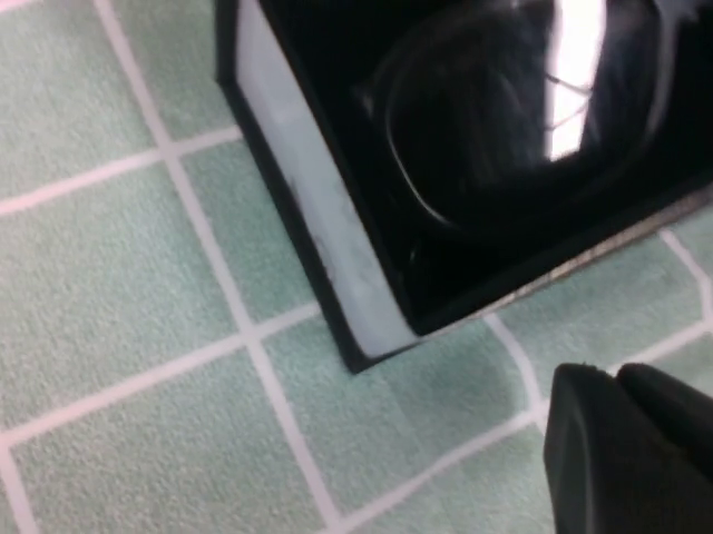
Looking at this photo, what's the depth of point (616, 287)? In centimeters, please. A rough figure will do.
I'd say 15 centimeters.
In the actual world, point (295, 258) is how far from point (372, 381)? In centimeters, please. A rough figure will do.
They're about 3 centimeters apart.
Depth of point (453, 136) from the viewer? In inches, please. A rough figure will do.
That's 4 inches.
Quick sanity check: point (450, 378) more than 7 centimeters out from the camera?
yes
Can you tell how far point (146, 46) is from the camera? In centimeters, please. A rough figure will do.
About 14 centimeters.
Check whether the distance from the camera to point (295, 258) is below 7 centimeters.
no
